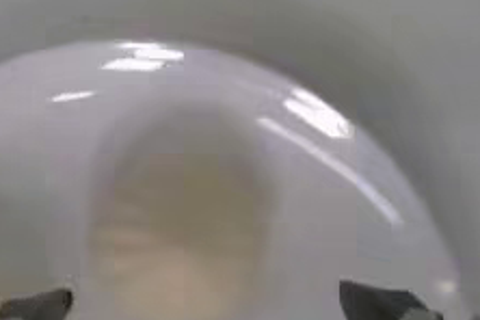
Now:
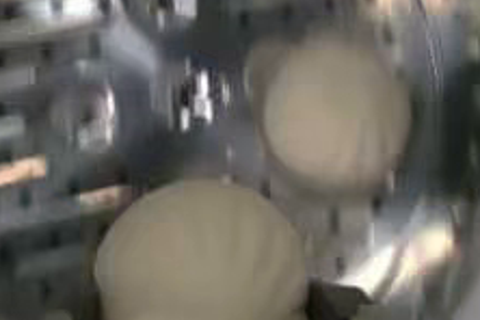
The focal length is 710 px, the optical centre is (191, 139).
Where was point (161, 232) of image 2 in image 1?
moved
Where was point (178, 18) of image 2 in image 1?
out of view
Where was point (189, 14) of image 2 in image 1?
out of view
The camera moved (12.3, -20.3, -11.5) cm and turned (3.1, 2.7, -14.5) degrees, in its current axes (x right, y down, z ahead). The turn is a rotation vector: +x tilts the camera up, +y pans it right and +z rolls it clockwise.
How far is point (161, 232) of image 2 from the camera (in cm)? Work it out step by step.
Same point in image 1: it moved, so can't triangulate
Depth ≈ 22.8 cm
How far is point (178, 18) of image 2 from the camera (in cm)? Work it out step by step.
Same point in image 1: out of view, so can't triangulate
Depth ≈ 32.3 cm
